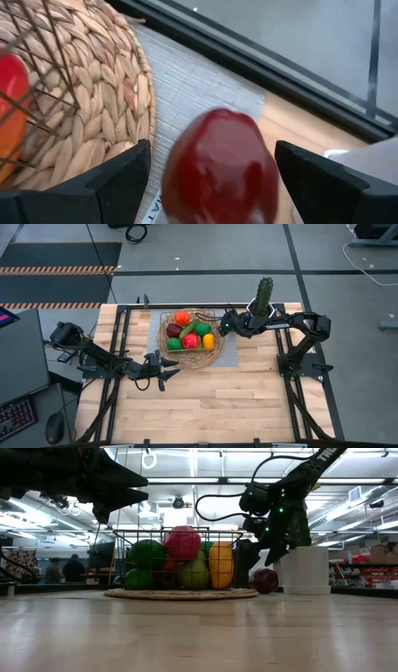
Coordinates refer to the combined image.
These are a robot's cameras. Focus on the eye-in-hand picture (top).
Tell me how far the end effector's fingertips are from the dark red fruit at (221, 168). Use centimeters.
1.5 cm away.
